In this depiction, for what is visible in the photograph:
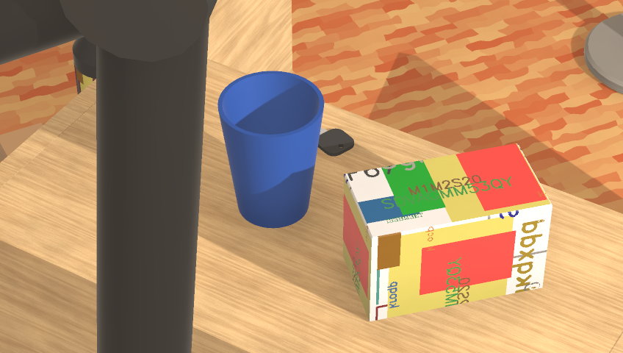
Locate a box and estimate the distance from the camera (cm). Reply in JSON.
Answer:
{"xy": [445, 231], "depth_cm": 104.6}

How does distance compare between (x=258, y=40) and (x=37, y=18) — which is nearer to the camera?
(x=37, y=18)

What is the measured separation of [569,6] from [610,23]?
6.1 centimetres

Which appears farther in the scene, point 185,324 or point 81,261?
point 81,261

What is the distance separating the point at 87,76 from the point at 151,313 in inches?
27.02

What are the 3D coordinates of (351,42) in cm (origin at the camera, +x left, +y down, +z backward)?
(-4.0, -13.5, -167.9)

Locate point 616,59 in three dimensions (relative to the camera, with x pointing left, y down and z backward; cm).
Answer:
(-29.7, -11.4, -163.3)

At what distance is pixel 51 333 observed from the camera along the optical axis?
3.860ft

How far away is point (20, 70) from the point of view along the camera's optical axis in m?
1.65

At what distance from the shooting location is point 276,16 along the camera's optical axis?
1.51 m

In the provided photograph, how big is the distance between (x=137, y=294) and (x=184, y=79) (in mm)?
137

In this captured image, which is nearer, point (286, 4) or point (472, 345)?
point (472, 345)

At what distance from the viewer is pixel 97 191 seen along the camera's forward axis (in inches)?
31.96

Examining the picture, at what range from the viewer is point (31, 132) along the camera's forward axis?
150.7cm

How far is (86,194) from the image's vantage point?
1176 mm

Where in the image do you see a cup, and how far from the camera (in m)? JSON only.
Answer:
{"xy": [272, 159], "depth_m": 1.098}

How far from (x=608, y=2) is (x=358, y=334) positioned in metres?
0.77

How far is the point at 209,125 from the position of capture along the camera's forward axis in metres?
1.23

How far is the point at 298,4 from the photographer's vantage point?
173.0 centimetres
